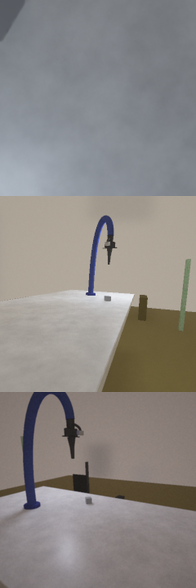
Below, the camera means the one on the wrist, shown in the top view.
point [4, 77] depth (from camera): 37.8cm
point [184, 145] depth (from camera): 40.8cm
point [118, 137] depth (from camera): 39.9cm
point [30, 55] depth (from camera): 37.9cm
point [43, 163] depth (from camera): 39.3cm
